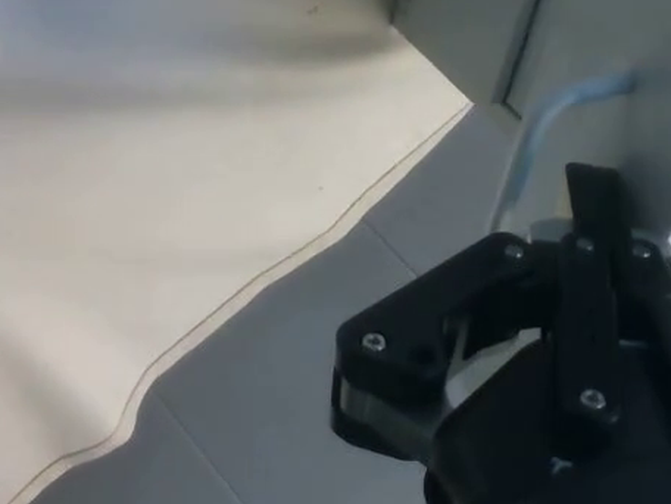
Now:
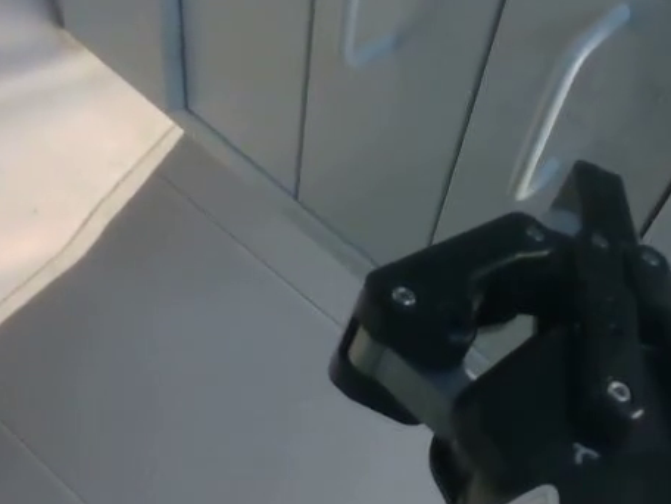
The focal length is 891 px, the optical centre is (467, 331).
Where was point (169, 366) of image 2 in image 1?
[328, 372]
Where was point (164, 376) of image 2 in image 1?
[321, 381]
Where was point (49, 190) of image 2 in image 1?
[335, 173]
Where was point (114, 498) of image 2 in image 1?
[262, 490]
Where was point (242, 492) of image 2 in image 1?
[381, 501]
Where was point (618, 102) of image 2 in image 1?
out of view
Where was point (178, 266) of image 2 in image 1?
[347, 280]
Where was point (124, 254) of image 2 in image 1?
hidden
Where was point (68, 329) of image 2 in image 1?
[239, 327]
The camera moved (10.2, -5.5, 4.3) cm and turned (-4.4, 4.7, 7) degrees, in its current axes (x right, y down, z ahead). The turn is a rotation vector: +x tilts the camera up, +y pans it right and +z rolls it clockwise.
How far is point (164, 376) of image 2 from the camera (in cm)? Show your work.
In image 1: (321, 381)
Lens distortion: small
With the camera's turn undone = (321, 381) rotated by (4.4, -4.7, -7) degrees = (248, 335)
Parallax in x = 248 − 164 = 84 px
Pixels from centre = 248 − 467 = -219 px
Depth = (focal length × move right − pixels from centre × move ahead) ÷ parallax = (891 × 10.2 − (-219) × 4.3) ÷ 84 = (9088.2 − (-941.7)) ÷ 84 = 10029.9 ÷ 84 = 119.4 cm
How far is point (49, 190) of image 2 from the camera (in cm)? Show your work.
In image 1: (335, 173)
Lens distortion: small
With the camera's turn undone = (335, 173) rotated by (4.4, -4.7, -7) degrees = (233, 121)
Parallax in x = 233 − 49 = 184 px
Pixels from centre = 233 − 467 = -234 px
Depth = (focal length × move right − pixels from centre × move ahead) ÷ parallax = (891 × 10.2 − (-234) × 4.3) ÷ 184 = (9088.2 − (-1006.2)) ÷ 184 = 10094.4 ÷ 184 = 54.9 cm
